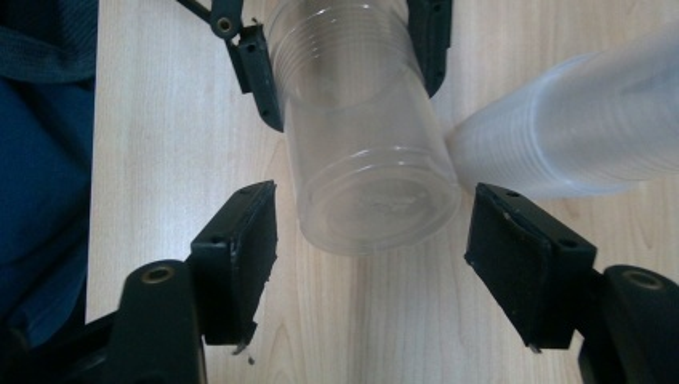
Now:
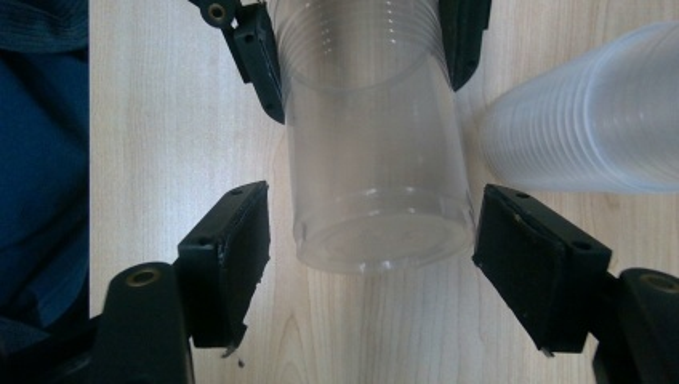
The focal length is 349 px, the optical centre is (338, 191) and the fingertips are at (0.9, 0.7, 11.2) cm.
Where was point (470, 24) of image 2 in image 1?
[436, 40]
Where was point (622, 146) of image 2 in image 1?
[563, 156]
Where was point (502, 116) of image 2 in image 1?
[468, 135]
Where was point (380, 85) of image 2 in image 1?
[365, 98]
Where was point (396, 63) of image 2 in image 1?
[379, 76]
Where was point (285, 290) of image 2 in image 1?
[276, 299]
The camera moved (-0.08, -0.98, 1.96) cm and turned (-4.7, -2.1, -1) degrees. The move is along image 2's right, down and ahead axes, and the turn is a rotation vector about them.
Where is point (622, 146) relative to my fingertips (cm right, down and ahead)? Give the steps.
Same point in image 1: (563, 156)
Lens distortion: small
Without the rotation = (563, 156) rotated by (4.7, 2.1, 1) degrees = (585, 130)
Parallax in x = 585 - 622 = -37 px
Pixels from centre = 585 - 338 = 247 px
Depth = (focal length × move right - pixels from centre × move ahead) / parallax = (349 × (-0.08) - 247 × 1.96) / (-37) = (-27.92 - 484.12) / (-37) = -512.04 / (-37) = 13.8 cm
Right of the camera = (x - centre x) × depth / focal length = (622 - 338) × 13.8 / 349 = 11.2 cm
Down from the camera = (y - centre y) × depth / focal length = (146 - 191) × 13.8 / 349 = -1.8 cm
From the fingertips = (right, down, depth) - fingertips = (11.2, -1.8, 13.8) - (0.9, 0.7, 11.2) = (10.3, -2.5, 2.6) cm
Between the fingers? no
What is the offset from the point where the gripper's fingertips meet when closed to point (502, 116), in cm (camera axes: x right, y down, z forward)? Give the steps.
Same point in image 1: (468, 135)
Lens distortion: small
Without the rotation = (468, 135) rotated by (4.7, 2.1, 1) degrees = (486, 107)
Parallax in x = 486 - 502 = -16 px
Pixels from centre = 486 - 338 = 148 px
Depth = (focal length × move right - pixels from centre × move ahead) / parallax = (349 × (-0.08) - 148 × 1.96) / (-16) = (-27.92 - 290.08) / (-16) = -318 / (-16) = 19.9 cm
Right of the camera = (x - centre x) × depth / focal length = (502 - 338) × 19.9 / 349 = 9.4 cm
Down from the camera = (y - centre y) × depth / focal length = (116 - 191) × 19.9 / 349 = -4.3 cm
From the fingertips = (right, down, depth) - fingertips = (9.4, -4.3, 19.9) - (0.9, 0.7, 11.2) = (8.5, -5.0, 8.7) cm
Between the fingers? no
